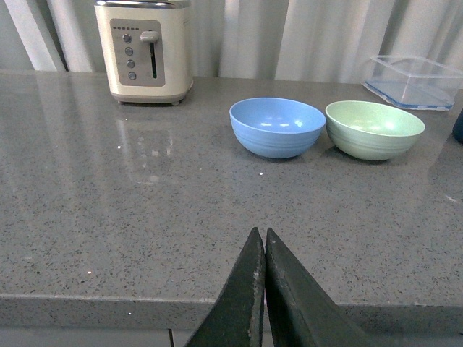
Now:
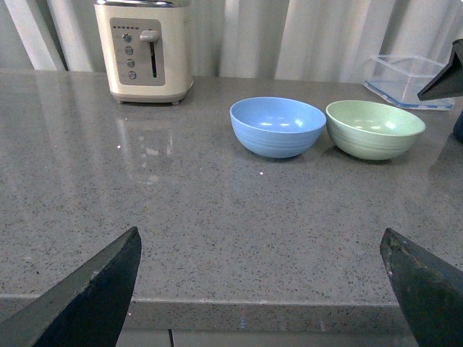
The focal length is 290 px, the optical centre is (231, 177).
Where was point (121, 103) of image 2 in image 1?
[121, 103]
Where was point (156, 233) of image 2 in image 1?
[156, 233]
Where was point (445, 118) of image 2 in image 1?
[445, 118]
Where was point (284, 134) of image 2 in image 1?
[284, 134]
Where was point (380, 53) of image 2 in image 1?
[380, 53]
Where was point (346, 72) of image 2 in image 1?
[346, 73]
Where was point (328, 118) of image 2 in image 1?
[327, 119]
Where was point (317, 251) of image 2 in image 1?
[316, 251]
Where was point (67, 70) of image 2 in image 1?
[67, 71]
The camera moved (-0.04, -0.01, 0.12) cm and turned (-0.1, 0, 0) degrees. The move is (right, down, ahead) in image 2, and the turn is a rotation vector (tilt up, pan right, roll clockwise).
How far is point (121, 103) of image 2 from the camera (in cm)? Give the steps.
Same point in image 1: (121, 103)
Lens distortion: small
Corrected for the turn = (121, 103) rotated by (0.1, 0, 0) degrees = (121, 102)
Parallax in y = 102 - 103 = -1 px, too small to triangulate
Depth ≈ 58.0 cm
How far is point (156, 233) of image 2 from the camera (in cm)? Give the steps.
Same point in image 1: (156, 233)
Lens distortion: small
Corrected for the turn = (156, 233) rotated by (0.1, 0, 0) degrees = (156, 232)
Parallax in y = 232 - 233 = -1 px, too small to triangulate
Depth ≈ 27.8 cm
